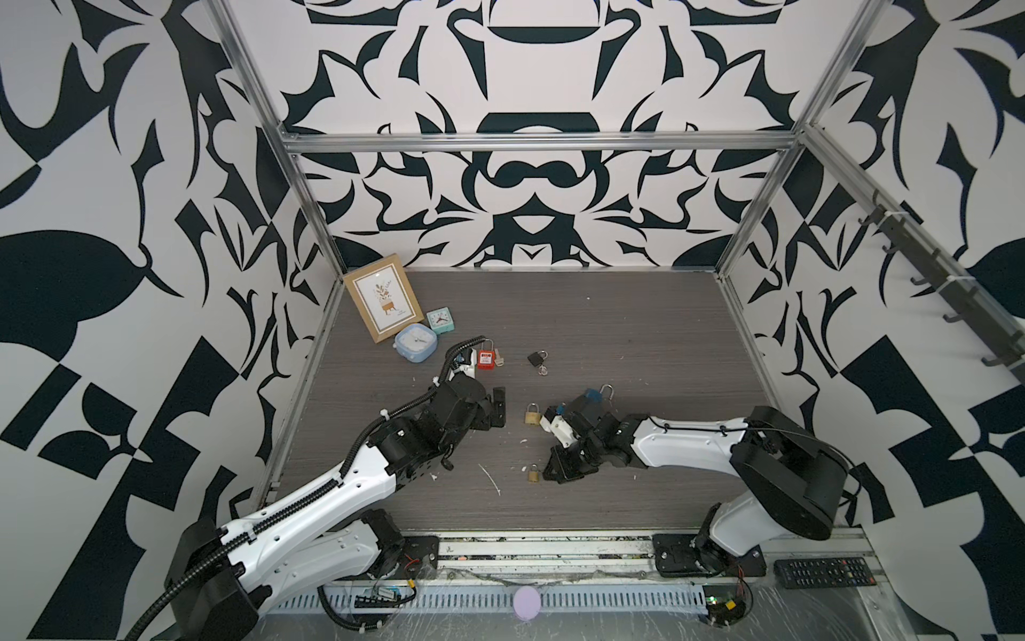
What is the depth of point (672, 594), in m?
0.725
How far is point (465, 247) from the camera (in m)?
1.231
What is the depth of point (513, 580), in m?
0.742
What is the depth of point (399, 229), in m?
1.197
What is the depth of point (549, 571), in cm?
74.6
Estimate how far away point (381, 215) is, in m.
1.135
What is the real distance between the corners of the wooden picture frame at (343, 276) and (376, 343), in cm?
19.0
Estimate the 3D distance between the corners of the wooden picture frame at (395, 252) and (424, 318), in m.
0.190
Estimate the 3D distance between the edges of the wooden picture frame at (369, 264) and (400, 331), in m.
0.191
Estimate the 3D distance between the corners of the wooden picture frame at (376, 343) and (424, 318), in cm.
13.8
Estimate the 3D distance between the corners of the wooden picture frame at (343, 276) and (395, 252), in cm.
13.9
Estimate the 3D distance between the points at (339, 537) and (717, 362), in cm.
92.3
